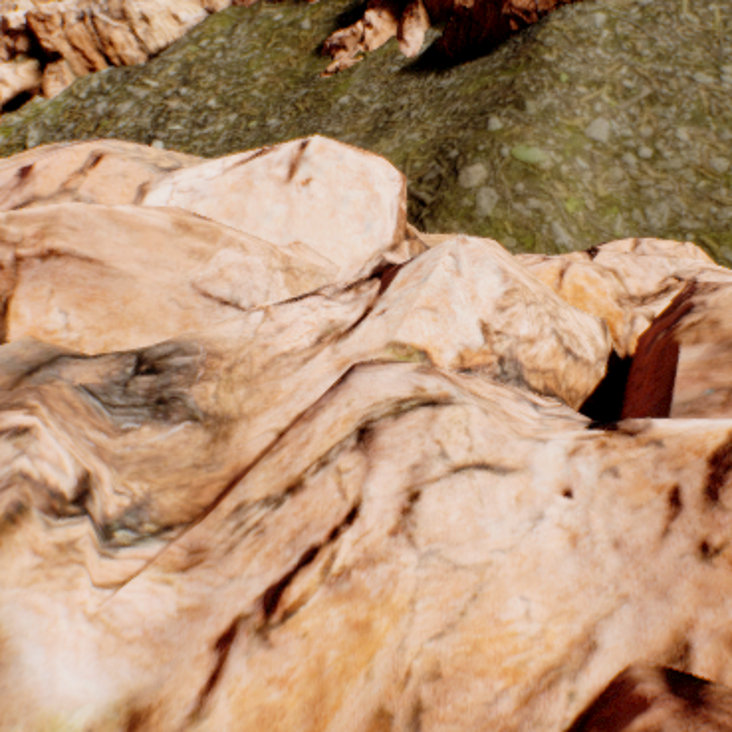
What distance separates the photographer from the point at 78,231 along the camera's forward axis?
964cm

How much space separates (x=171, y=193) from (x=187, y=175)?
56 cm

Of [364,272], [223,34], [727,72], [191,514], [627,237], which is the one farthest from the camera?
[223,34]

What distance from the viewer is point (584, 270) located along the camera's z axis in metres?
15.8

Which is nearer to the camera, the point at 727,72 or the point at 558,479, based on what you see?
the point at 558,479

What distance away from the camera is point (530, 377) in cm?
979

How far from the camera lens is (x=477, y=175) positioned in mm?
25706

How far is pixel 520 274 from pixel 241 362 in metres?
4.91

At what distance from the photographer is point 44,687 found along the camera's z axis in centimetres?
592

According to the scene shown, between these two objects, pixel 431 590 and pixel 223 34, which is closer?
pixel 431 590

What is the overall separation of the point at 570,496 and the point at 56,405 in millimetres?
5838

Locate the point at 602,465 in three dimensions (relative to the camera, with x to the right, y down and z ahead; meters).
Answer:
(2.32, 0.93, 6.17)

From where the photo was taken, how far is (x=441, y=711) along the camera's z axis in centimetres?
506

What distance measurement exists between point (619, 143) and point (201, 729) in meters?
26.7

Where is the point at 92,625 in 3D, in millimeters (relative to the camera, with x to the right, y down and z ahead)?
(-2370, 2222, 6334)

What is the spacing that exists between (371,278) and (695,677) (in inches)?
308

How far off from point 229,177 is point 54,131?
4224 centimetres

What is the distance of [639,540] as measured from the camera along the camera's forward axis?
5.59 metres

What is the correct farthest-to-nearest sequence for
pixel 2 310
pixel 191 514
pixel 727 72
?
pixel 727 72 → pixel 2 310 → pixel 191 514

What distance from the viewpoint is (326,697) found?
5448mm

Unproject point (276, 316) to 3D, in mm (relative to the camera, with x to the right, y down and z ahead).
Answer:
(-1416, -892, 10655)

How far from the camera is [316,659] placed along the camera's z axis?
5673 millimetres

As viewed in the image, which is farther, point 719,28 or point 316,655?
point 719,28
